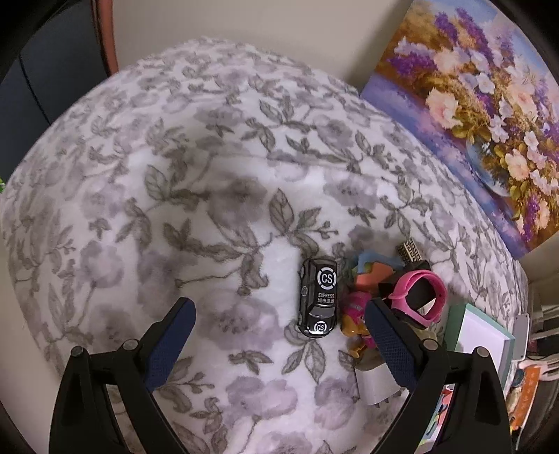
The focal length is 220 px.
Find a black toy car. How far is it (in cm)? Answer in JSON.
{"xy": [319, 296], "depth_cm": 16.9}
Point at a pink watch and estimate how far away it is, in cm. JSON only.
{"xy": [421, 295], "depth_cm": 15.8}
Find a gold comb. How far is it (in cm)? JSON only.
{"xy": [411, 252], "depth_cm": 21.4}
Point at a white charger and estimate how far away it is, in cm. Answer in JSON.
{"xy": [376, 384], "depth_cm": 14.8}
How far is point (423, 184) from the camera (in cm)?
27.9
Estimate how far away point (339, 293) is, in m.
0.199
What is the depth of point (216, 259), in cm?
18.9
